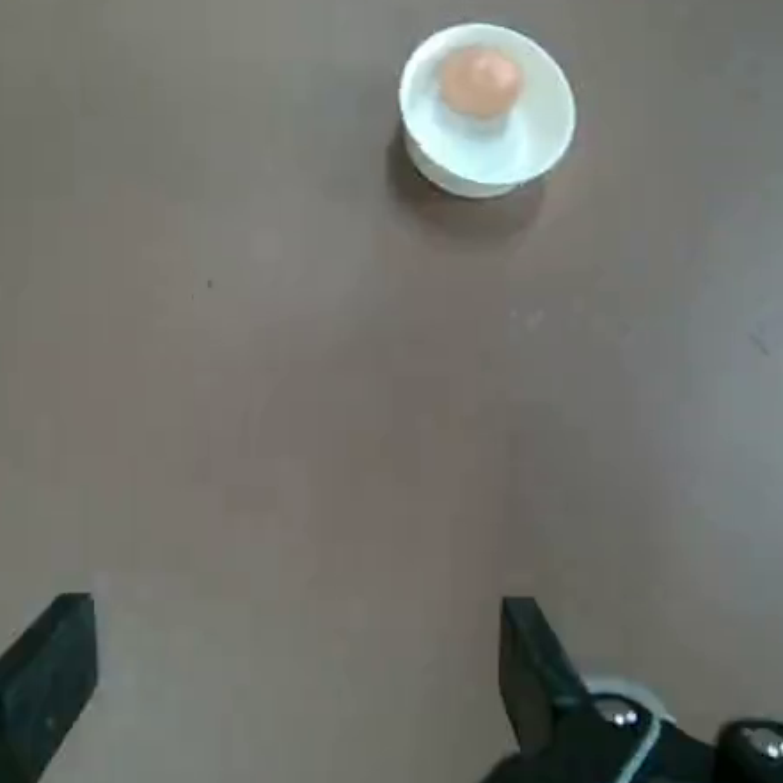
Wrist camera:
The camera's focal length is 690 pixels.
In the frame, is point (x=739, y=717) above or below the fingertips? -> below
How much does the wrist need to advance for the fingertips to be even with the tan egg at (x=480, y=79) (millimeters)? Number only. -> 348
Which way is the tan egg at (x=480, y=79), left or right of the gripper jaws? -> right
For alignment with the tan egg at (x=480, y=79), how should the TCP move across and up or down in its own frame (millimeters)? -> 100 right, 218 up
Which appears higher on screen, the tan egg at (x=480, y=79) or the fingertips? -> the tan egg at (x=480, y=79)
